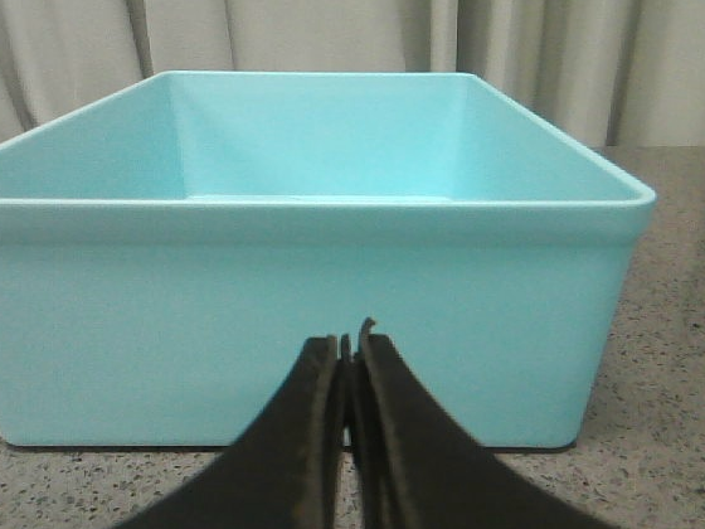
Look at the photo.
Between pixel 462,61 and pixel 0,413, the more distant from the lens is pixel 462,61.
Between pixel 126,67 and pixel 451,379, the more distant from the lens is pixel 126,67.
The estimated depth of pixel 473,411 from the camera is 22.8 cm.
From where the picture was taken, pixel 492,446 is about 23.7 cm away.
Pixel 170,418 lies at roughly 22.8 cm from the camera.
